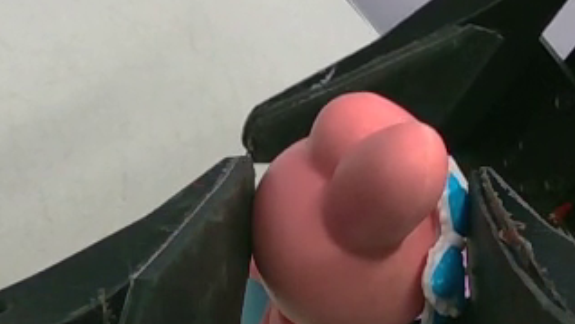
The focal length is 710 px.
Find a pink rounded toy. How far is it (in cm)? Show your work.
Pixel: (346, 227)
Edges: (254, 220), (429, 247)
Size in the image = sqrt((429 - 254)**2 + (247 - 220)**2) = 177 px
Physical size ~ 3.3 cm
Distance from the camera = focal length * physical size / size in the image = 710 * 3.3 / 177 = 13.2 cm
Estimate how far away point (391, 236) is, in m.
0.12
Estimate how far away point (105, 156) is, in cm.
55.4
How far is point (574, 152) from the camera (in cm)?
19.8
